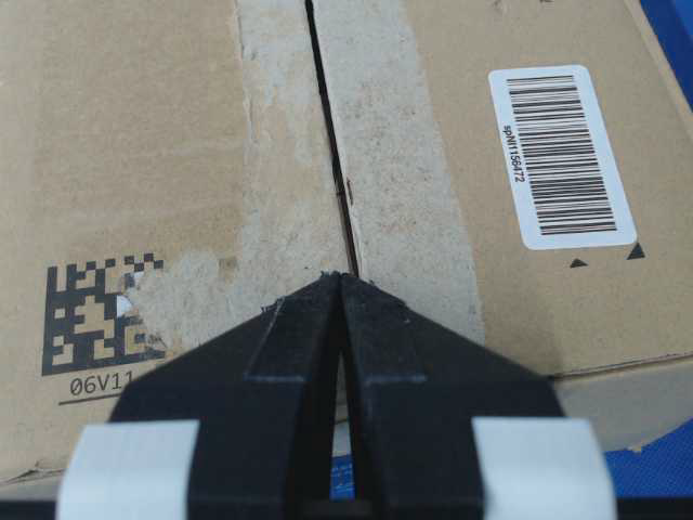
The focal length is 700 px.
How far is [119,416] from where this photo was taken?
8.7 cm

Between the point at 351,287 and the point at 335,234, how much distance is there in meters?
0.033

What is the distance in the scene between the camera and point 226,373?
10.2 cm

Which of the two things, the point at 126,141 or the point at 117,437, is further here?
the point at 126,141

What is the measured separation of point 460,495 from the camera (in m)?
0.078

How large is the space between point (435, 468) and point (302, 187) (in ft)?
0.385

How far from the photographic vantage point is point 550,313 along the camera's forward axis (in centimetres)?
16.5

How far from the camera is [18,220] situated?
0.185 meters

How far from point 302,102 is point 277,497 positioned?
14.3 cm

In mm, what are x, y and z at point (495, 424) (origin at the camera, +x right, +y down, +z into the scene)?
(18, 18, 83)

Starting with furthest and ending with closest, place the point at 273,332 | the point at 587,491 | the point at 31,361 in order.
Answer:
the point at 31,361, the point at 273,332, the point at 587,491

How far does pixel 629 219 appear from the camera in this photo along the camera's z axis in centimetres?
17.6

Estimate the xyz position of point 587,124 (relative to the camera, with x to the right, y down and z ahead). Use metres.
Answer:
(0.066, -0.039, 0.190)

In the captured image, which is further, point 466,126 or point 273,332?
point 466,126

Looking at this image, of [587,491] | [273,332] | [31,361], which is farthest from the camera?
[31,361]

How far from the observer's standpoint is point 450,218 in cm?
17.8

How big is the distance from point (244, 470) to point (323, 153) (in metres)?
0.124

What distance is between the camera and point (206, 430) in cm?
8.4

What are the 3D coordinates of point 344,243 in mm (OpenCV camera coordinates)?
(1, -7, 177)

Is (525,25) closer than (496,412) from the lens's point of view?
No

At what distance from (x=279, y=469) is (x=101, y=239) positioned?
121 millimetres

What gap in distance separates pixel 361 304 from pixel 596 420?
91mm

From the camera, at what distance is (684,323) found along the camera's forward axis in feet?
0.535
